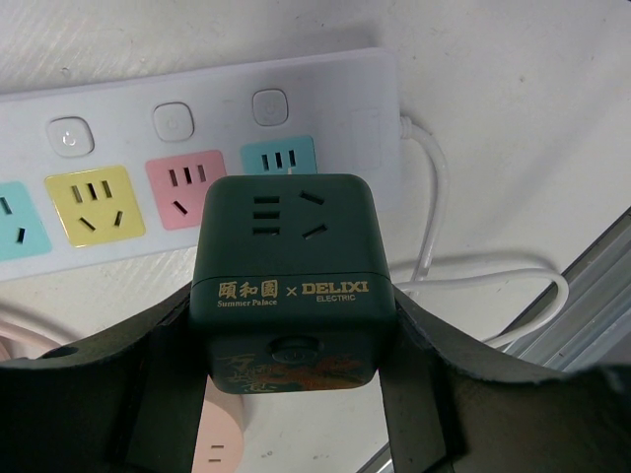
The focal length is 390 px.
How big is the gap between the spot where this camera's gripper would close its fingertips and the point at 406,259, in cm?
12.1

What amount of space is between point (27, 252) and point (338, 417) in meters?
0.234

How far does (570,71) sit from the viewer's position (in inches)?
8.72

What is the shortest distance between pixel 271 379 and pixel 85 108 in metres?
0.130

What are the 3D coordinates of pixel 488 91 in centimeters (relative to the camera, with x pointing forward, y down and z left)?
(21.6, -8.4, -9.9)

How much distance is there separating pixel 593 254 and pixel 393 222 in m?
0.165

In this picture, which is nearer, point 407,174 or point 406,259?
point 407,174

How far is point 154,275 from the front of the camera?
0.220m

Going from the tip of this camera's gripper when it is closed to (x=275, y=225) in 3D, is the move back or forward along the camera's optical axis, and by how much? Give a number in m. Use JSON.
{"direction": "back", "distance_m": 0.034}

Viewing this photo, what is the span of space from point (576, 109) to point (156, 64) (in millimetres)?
239

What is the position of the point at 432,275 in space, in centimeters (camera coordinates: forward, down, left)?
(26.0, 2.5, -8.0)

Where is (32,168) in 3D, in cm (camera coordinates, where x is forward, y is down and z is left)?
(15.9, -2.9, 11.8)

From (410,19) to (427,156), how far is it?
2.85 inches

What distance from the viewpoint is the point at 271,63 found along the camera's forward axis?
164 mm

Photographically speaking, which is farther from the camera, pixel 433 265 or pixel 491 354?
pixel 433 265

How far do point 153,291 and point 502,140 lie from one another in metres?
0.225

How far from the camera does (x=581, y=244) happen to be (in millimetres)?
277

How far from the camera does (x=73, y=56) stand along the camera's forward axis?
0.171 metres

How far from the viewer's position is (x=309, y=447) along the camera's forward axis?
30.3 centimetres

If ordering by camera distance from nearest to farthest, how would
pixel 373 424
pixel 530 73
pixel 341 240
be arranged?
1. pixel 341 240
2. pixel 530 73
3. pixel 373 424

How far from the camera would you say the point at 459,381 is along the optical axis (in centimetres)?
6.2

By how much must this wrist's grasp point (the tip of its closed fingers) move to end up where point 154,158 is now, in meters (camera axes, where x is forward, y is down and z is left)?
(0.018, -0.053, 0.064)

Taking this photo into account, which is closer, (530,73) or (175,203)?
(175,203)

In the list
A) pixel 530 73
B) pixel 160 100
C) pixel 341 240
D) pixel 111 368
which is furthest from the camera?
pixel 530 73

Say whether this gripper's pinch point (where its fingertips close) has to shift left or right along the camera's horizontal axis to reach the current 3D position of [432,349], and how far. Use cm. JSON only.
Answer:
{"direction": "right", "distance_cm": 3.1}

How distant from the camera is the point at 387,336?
0.105 m

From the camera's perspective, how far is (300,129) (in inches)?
6.92
